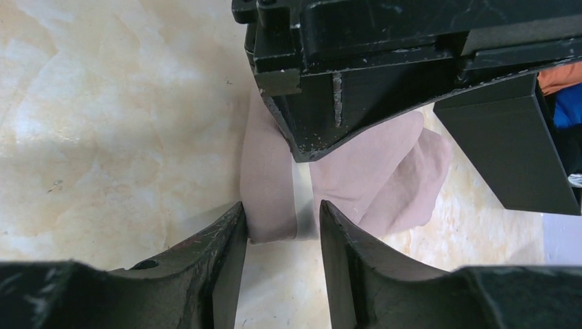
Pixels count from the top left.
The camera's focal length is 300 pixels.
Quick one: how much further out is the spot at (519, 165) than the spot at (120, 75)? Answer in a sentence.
Along the viewing axis, the spot at (519, 165) lies beyond the spot at (120, 75) by 184 mm.
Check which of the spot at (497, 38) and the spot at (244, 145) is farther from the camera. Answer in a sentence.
Of the spot at (497, 38) and the spot at (244, 145), the one with the larger depth is the spot at (244, 145).
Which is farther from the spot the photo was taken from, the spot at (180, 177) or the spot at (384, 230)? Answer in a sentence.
Between the spot at (384, 230) and the spot at (180, 177), the one that lies farther from the camera is the spot at (384, 230).
